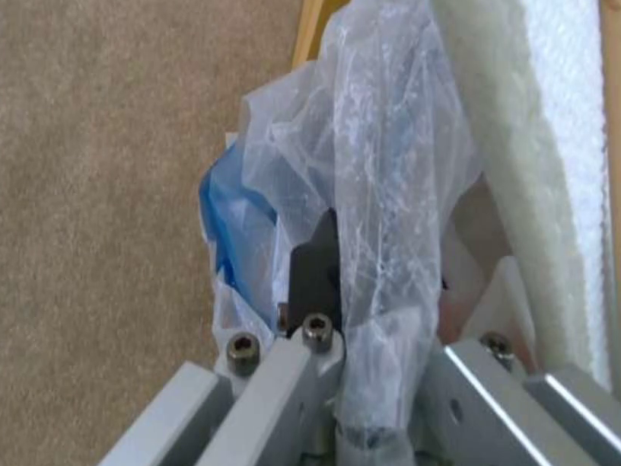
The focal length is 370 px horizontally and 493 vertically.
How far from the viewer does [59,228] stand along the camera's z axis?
1.435 feet

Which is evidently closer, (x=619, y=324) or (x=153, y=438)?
(x=153, y=438)

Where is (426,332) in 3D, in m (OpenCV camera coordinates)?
(0.029, 0.019, 0.094)

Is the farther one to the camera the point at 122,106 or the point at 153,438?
the point at 122,106

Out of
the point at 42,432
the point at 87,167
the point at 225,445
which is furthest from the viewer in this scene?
the point at 87,167

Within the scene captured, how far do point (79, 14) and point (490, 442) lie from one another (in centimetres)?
65.8

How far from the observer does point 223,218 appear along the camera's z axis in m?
0.157

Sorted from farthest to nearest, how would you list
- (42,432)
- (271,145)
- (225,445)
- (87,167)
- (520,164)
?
(87,167) → (42,432) → (271,145) → (520,164) → (225,445)

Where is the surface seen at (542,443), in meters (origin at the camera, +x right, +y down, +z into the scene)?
(0.041, 0.028, 0.065)

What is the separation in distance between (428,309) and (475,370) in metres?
0.017

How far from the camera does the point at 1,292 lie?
398mm

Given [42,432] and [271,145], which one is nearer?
[271,145]

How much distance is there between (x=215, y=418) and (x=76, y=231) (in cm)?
44.9

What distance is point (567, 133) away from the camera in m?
0.089

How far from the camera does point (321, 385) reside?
0.089 m

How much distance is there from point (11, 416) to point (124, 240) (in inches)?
6.84

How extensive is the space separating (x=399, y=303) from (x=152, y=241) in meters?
0.429

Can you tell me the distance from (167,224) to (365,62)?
41.6 cm

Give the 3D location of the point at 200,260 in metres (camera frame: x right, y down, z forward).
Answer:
(-0.140, 0.026, 0.472)

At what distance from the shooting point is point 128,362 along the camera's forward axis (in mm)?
412

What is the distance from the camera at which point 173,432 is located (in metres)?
0.068

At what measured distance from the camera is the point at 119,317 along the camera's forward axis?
16.69 inches

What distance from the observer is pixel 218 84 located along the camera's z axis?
558mm
